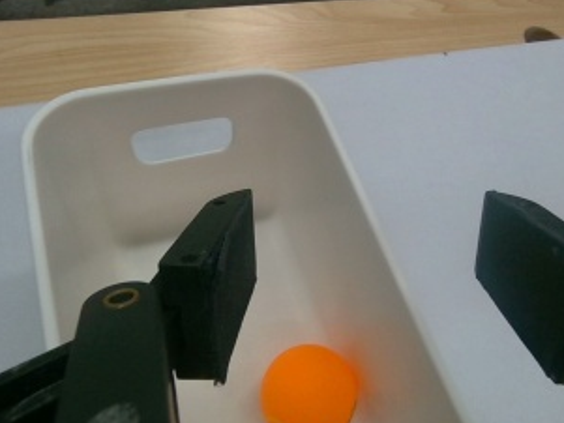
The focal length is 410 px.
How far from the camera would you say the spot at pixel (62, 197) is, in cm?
15
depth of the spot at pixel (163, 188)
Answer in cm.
19
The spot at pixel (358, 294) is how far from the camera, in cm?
15
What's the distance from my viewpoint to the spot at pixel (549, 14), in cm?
42
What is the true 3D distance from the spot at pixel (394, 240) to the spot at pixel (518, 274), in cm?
16
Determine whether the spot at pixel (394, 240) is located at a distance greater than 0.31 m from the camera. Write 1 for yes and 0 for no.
0
